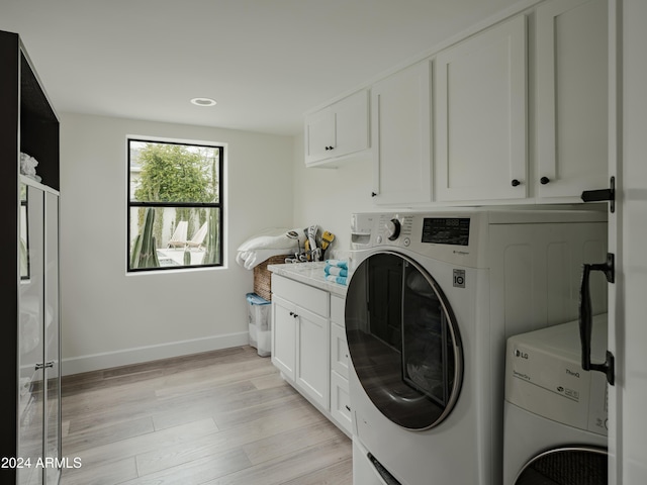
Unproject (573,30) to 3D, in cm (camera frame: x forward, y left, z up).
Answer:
(148, -92, 78)

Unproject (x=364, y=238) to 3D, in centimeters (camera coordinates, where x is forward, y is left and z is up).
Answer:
(169, -17, 1)

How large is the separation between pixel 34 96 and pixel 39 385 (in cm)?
117

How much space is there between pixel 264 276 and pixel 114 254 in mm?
1350

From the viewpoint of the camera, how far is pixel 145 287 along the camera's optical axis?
3.74 m

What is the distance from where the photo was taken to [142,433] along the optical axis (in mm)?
2516

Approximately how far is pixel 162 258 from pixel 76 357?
3.64 feet

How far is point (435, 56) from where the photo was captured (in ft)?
6.82

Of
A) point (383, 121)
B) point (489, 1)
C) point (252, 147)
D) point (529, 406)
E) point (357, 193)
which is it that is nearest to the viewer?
point (529, 406)

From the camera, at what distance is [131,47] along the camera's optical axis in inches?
83.1

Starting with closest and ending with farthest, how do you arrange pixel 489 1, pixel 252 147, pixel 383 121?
pixel 489 1
pixel 383 121
pixel 252 147

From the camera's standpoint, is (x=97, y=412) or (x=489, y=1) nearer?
(x=489, y=1)

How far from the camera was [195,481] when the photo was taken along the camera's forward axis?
80.7 inches

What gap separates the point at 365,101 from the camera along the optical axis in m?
2.62

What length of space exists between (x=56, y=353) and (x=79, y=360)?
1790 mm

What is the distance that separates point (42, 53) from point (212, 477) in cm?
244

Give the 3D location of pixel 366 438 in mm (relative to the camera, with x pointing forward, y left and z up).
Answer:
(1736, -185, -844)

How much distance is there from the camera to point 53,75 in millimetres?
2514

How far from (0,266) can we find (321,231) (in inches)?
116

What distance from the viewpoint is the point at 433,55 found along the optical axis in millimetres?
2094

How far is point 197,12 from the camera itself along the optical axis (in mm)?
1761

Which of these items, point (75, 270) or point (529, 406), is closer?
point (529, 406)
